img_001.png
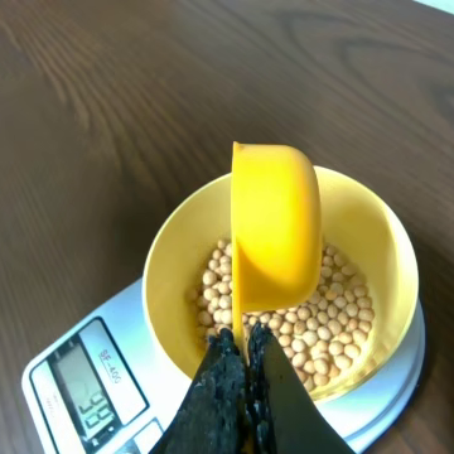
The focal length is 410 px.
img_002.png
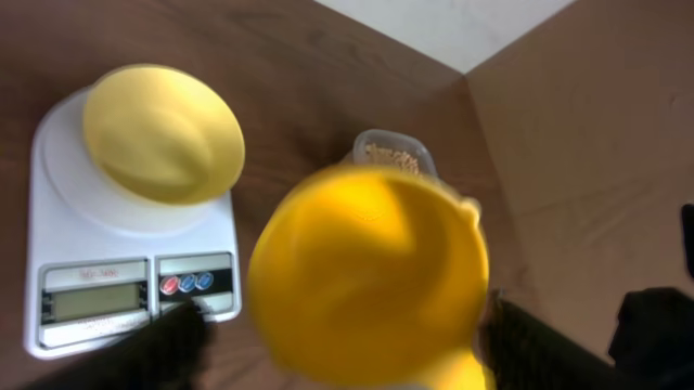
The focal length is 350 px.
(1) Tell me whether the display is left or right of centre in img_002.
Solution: left
